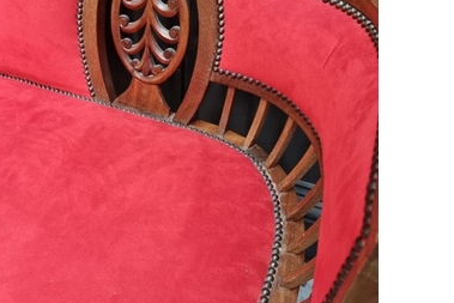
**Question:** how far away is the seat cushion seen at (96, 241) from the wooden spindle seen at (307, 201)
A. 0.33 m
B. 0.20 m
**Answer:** A

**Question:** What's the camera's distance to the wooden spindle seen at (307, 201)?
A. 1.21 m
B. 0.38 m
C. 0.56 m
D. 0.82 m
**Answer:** A

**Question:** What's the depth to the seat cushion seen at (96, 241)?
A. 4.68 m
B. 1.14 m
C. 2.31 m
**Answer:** B

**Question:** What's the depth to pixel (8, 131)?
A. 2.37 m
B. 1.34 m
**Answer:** B

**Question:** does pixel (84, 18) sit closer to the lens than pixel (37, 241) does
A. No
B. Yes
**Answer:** A

